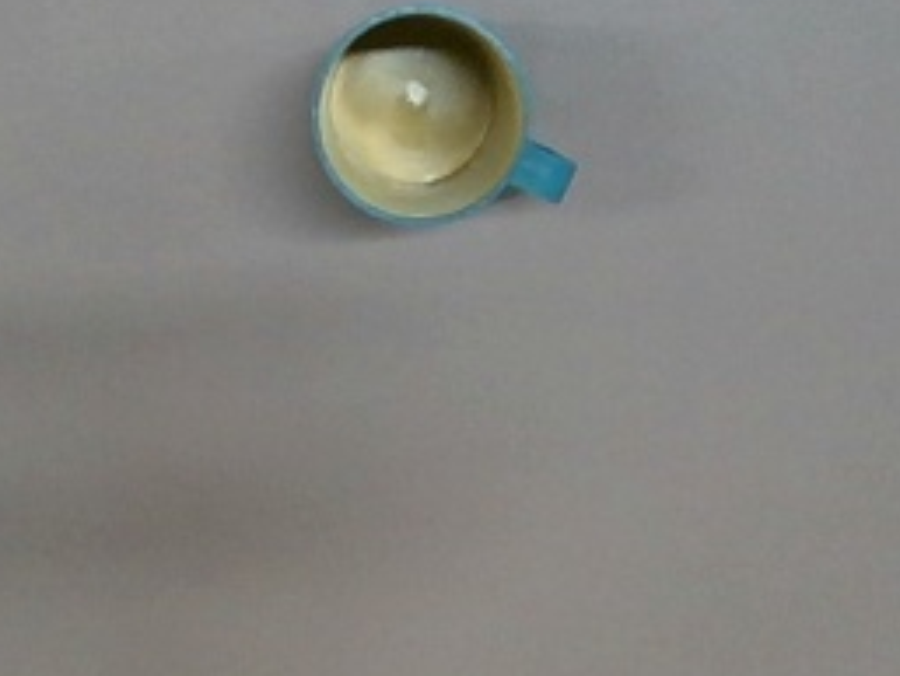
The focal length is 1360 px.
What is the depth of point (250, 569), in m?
0.649
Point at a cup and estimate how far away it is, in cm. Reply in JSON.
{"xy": [418, 96], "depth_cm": 60.0}
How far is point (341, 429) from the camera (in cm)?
63.4
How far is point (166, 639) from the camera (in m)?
0.657
